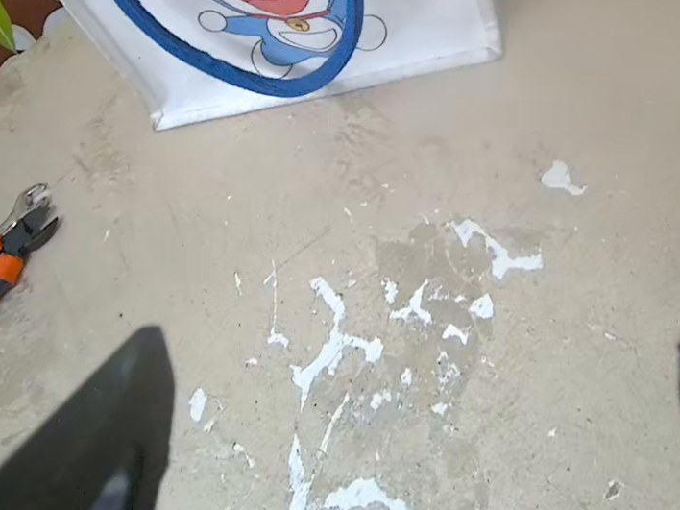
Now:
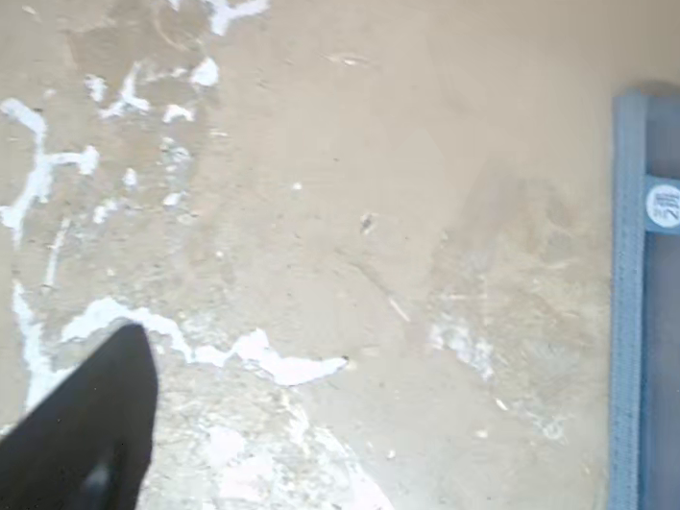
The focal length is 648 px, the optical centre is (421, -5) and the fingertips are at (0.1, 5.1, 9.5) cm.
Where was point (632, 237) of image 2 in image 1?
out of view
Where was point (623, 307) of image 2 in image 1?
out of view
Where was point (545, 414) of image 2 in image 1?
out of view
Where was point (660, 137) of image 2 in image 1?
out of view
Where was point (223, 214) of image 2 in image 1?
[482, 437]
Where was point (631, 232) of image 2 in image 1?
out of view
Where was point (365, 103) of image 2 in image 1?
[620, 376]
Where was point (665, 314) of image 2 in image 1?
out of view
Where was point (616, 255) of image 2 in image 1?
out of view
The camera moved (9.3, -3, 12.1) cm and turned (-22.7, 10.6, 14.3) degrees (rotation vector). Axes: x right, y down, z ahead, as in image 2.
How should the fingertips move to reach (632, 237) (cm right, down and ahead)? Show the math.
In image 1: out of view, so can't triangulate
Depth ≈ 25.8 cm
Right of the camera ≈ 8.4 cm
Down from the camera ≈ 9.0 cm
From the fingertips = (right, down, depth) - fingertips = (8.4, 9.0, 25.8) - (0.1, 5.1, 9.5) = (8.3, 3.9, 16.3) cm
Would the fingertips close on that exact spot? no
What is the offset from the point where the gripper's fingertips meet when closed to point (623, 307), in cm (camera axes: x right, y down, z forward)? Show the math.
In image 1: out of view, so can't triangulate
Depth ≈ 25.3 cm
Right of the camera ≈ 7.9 cm
Down from the camera ≈ 11.4 cm
From the fingertips = (right, down, depth) - fingertips = (7.9, 11.4, 25.3) - (0.1, 5.1, 9.5) = (7.8, 6.3, 15.8) cm
Would the fingertips close on that exact spot? no
